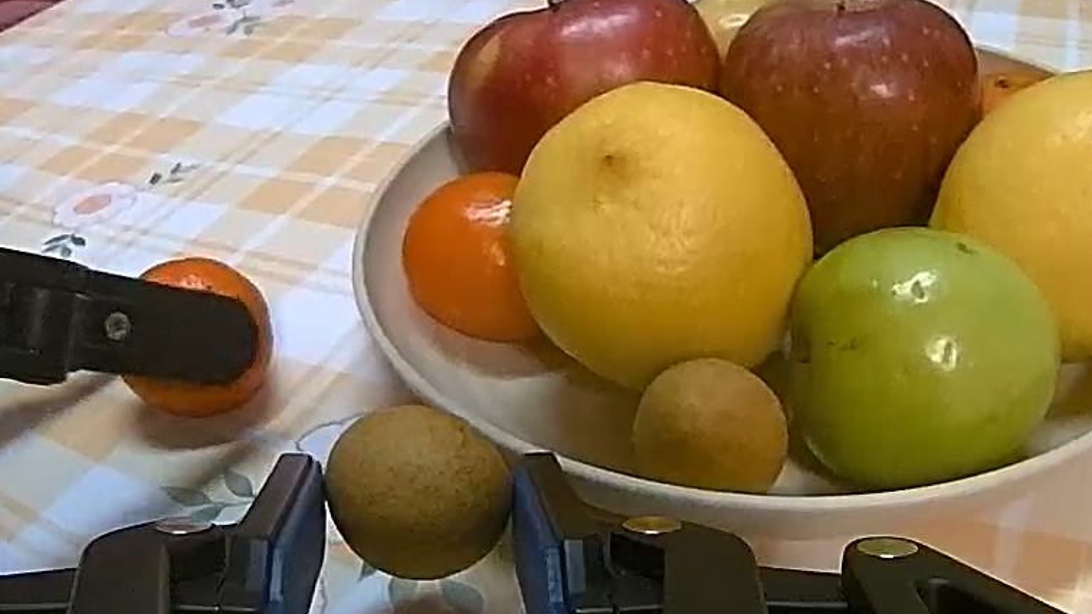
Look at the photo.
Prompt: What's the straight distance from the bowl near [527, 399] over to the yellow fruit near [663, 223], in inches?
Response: 2.4

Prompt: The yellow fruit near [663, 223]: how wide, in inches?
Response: 2.1

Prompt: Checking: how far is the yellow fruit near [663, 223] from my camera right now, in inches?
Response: 6.8

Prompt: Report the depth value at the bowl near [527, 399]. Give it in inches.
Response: 8.6

